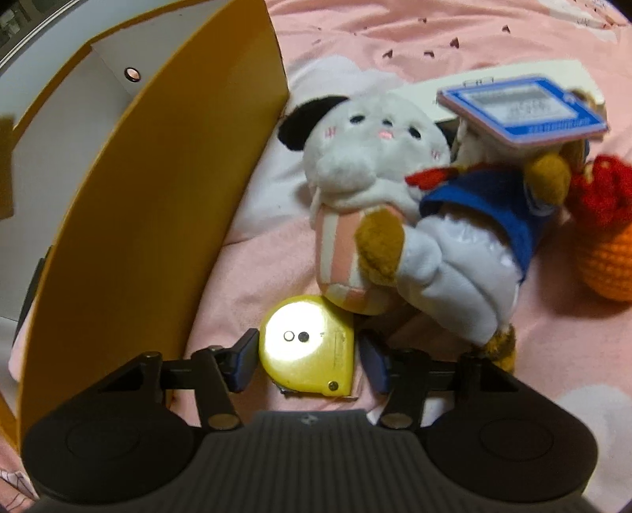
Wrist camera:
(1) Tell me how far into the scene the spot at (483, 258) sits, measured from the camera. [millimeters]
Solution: Roughly 76 millimeters.
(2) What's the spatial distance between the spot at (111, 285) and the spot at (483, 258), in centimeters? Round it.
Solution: Best guess: 14 centimeters.
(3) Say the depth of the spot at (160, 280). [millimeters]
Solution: 142 millimeters from the camera.
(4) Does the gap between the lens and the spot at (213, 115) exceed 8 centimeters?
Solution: Yes
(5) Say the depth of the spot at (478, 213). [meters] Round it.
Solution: About 0.08 meters.
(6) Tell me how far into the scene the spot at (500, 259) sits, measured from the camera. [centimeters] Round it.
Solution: The spot at (500, 259) sits about 7 centimeters away.
